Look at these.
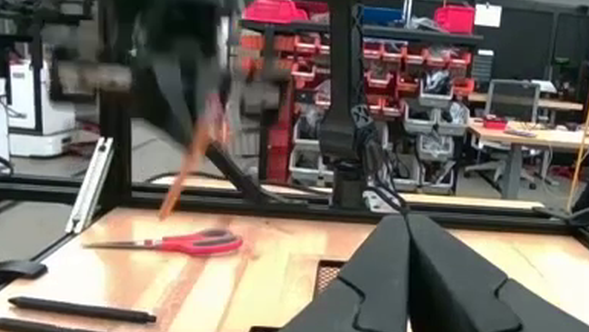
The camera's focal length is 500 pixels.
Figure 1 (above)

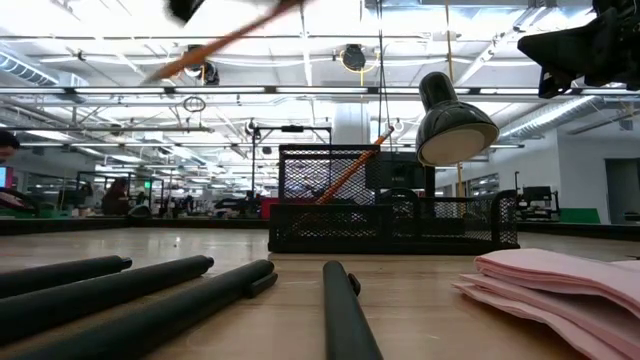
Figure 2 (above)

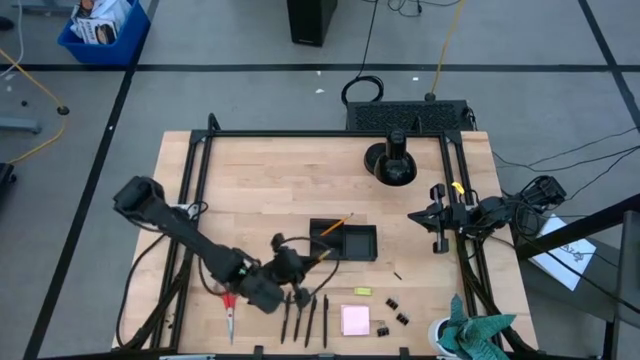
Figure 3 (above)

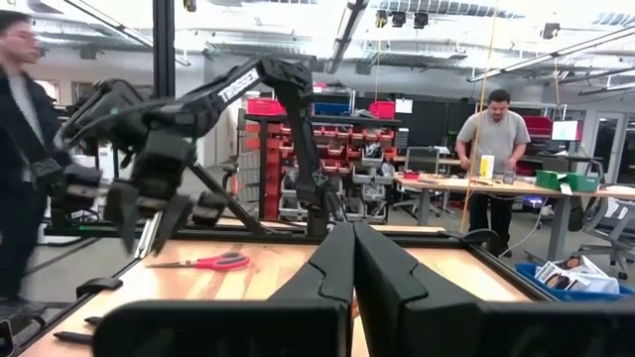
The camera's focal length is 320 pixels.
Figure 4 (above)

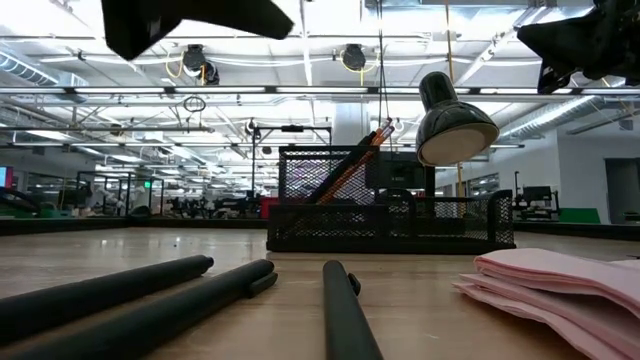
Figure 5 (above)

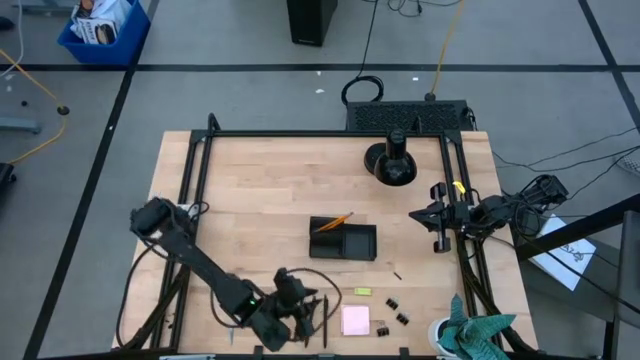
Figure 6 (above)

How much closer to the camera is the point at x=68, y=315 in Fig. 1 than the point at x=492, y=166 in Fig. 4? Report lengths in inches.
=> 89.1 inches
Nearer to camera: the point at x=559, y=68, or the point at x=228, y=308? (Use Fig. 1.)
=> The point at x=228, y=308
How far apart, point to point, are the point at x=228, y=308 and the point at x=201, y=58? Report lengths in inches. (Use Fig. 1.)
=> 10.1 inches
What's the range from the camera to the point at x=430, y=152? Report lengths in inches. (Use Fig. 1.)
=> 97.2 inches
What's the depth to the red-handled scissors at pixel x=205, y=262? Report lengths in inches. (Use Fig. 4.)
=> 24.6 inches
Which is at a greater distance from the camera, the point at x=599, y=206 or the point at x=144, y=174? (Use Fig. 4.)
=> The point at x=599, y=206
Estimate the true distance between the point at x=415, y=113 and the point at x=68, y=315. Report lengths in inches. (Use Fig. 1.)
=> 87.4 inches
